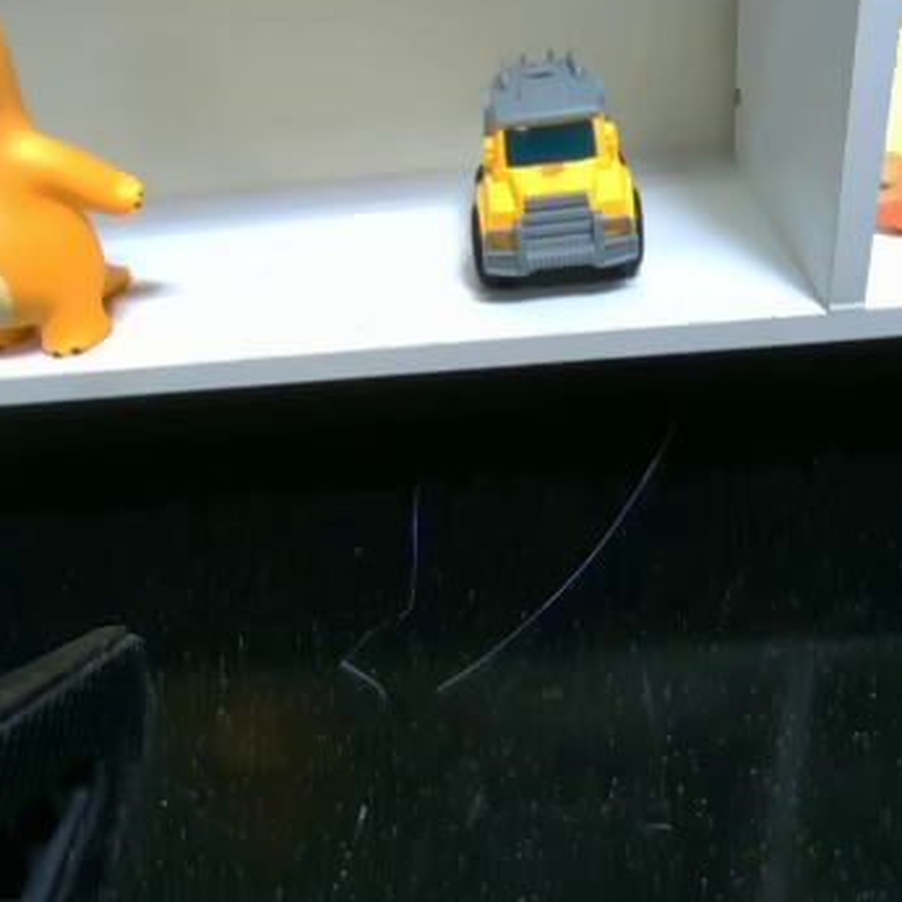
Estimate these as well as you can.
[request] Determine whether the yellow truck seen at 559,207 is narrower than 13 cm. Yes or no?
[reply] Yes.
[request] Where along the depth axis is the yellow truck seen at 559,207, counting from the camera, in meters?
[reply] 0.296 m from the camera.
